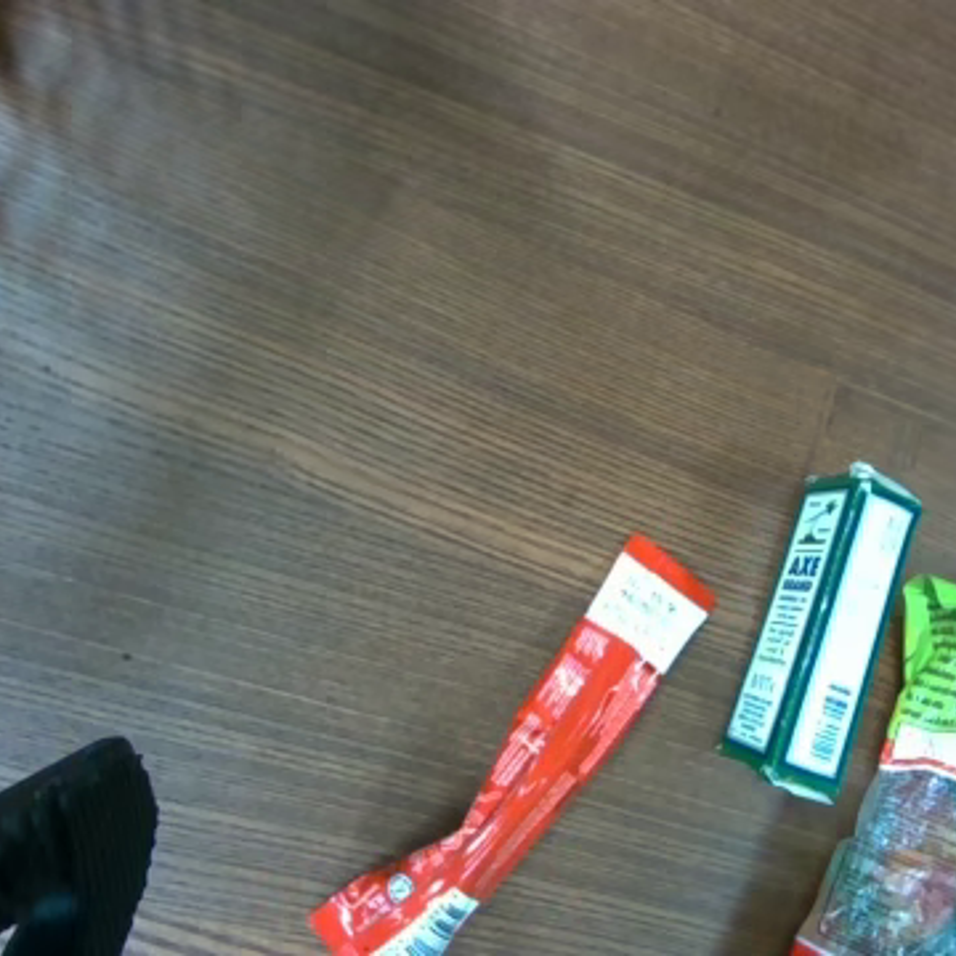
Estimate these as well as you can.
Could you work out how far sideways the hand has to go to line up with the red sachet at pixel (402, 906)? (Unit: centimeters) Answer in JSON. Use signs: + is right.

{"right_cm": -5.0}

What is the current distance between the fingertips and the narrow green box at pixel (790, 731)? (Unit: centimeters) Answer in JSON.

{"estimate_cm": 17.4}

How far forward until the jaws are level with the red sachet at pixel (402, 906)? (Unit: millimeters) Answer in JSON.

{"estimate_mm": 91}

